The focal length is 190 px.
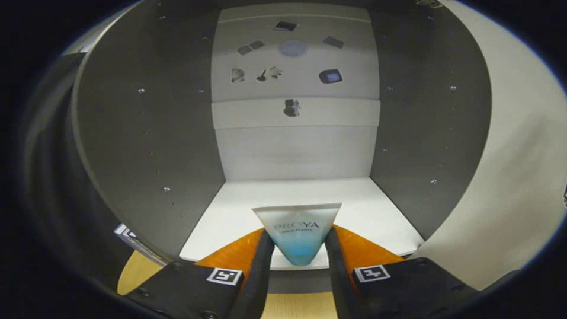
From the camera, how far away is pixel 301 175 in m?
0.474

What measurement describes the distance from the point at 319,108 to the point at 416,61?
0.236m

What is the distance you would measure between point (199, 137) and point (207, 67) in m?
0.172

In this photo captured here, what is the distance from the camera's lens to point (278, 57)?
361 millimetres

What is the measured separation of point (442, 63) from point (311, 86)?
276 millimetres

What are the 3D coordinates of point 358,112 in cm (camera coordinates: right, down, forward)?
(16.5, -12.1, 40.1)

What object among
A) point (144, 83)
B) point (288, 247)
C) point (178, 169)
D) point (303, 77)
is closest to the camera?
point (288, 247)

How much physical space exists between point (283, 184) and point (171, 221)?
278mm

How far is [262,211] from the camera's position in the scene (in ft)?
0.406

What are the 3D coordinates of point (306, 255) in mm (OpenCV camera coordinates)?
(15, 79, 124)

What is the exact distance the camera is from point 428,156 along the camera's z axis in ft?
0.722

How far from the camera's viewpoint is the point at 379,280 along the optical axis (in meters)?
0.057

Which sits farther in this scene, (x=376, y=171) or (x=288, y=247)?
(x=376, y=171)

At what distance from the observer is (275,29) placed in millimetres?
330

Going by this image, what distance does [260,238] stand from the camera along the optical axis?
0.124 meters

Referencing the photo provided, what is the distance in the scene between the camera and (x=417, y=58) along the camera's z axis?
0.652ft

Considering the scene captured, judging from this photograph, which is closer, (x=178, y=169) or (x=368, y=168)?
(x=178, y=169)

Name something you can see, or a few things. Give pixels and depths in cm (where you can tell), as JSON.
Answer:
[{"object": "open cabinet", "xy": [151, 119], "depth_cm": 20.7}, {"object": "tube", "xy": [297, 231]}, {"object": "white door", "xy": [513, 179]}]
